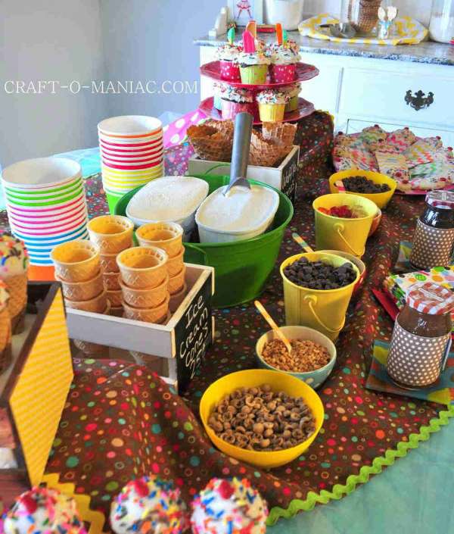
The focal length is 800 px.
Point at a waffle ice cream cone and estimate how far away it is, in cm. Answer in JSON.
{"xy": [143, 267], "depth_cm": 87.0}
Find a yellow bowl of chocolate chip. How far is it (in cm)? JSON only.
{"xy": [262, 416], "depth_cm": 85.0}
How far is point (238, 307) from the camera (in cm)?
106.3
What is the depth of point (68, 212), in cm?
102.2
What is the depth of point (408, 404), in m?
0.92
